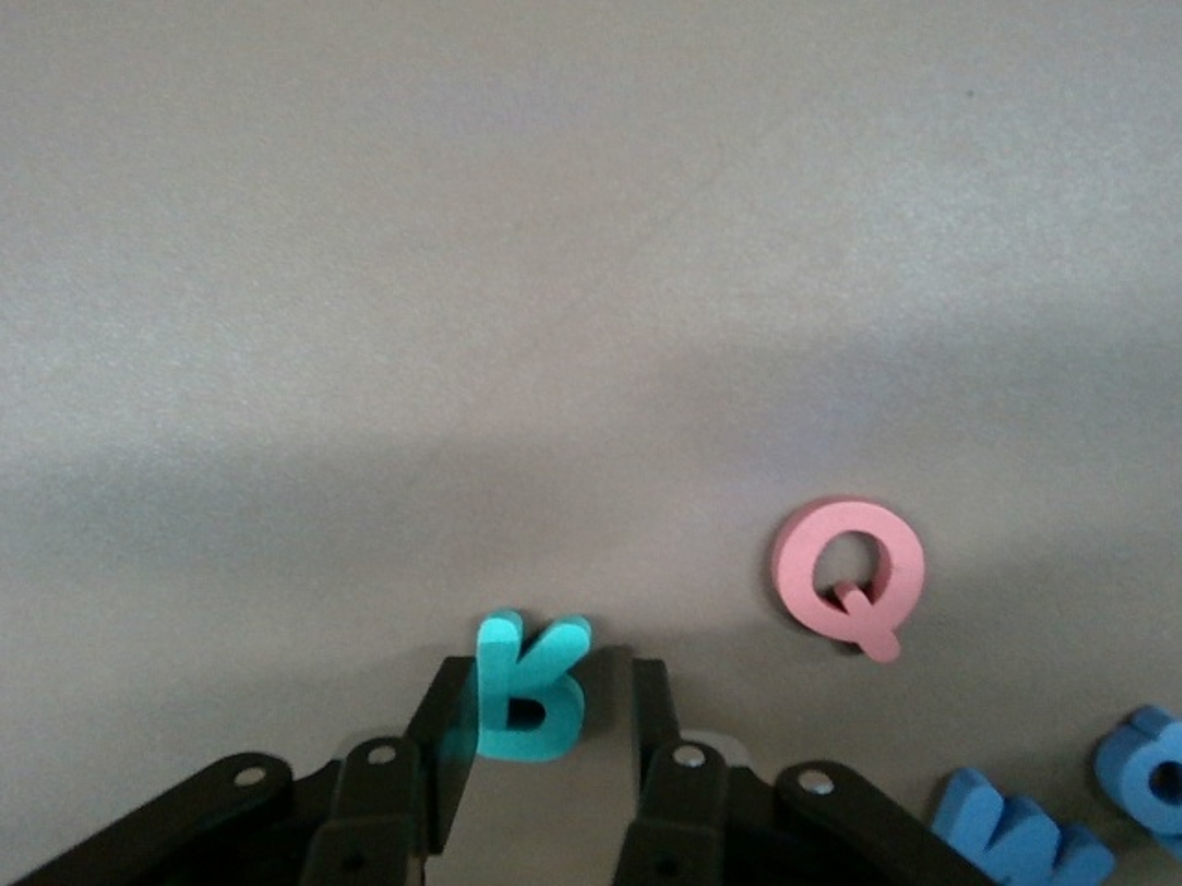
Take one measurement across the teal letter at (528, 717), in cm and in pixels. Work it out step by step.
Actual size ≈ 2.8 cm
Opposite edges: (525, 762), (534, 640)
Apparent size = √((534 - 525)² + (762 - 640)²) = 122 px
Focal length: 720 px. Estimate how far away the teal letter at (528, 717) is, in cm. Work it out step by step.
Depth = focal length × actual size / apparent size = 720 × 2.8 / 122 = 16.5 cm
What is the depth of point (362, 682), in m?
0.171
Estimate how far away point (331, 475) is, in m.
0.166
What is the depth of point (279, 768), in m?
0.111
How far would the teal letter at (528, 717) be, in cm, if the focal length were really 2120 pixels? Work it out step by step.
Depth = focal length × actual size / apparent size = 2120 × 2.8 / 122 = 48.7 cm
